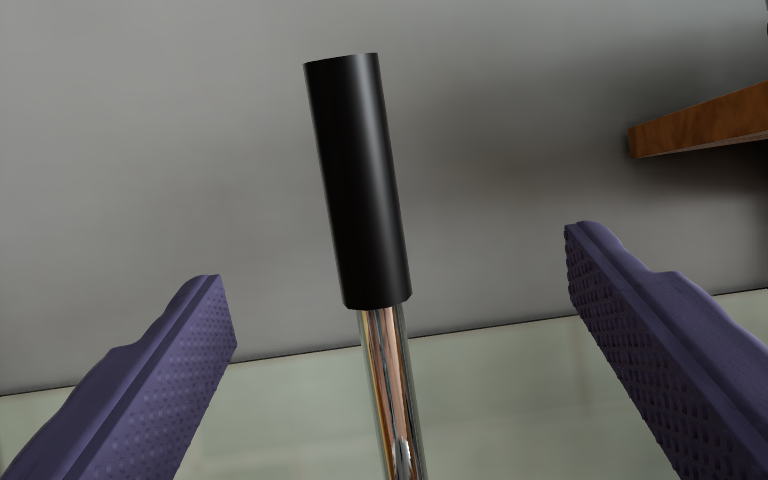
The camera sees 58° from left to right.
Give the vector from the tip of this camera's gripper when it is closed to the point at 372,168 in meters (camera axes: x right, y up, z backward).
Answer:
(-0.008, 0.042, -0.065)

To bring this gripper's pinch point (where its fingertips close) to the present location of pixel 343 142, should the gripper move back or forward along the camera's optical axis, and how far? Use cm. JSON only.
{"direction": "forward", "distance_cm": 6.1}

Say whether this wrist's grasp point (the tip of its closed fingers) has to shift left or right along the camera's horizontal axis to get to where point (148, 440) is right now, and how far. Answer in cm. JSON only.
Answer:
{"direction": "left", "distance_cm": 5.1}

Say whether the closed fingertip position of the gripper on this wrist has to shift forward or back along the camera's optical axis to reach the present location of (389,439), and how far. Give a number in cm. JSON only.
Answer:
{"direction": "forward", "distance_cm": 9.4}

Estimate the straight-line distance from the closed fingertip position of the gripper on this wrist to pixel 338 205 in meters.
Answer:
0.08

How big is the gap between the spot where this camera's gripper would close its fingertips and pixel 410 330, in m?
0.32

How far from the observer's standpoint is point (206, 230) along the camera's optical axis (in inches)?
20.71

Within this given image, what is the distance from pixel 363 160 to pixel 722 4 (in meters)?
0.38

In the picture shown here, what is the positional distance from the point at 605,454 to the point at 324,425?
211 mm

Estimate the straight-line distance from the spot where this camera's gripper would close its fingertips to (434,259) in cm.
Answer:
31.7

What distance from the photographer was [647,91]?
0.51 metres

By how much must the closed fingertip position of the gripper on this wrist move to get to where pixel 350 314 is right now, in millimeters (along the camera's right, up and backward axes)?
(-29, -42, -319)

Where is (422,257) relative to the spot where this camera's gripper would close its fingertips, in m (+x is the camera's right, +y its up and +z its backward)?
(0.025, 0.001, -0.316)

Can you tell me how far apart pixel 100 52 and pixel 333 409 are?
0.32 m

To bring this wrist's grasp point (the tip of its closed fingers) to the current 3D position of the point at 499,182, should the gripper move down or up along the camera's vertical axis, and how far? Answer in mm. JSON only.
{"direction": "up", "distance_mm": 57}

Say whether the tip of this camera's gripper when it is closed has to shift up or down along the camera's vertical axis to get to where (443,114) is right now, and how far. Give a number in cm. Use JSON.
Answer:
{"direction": "up", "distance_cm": 10.7}

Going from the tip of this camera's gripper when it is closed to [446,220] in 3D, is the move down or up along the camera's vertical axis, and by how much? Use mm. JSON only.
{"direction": "up", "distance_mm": 28}

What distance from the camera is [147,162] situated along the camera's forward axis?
525 millimetres

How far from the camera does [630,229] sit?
1.704 ft

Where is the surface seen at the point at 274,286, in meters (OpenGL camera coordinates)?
(-0.082, -0.035, -0.527)
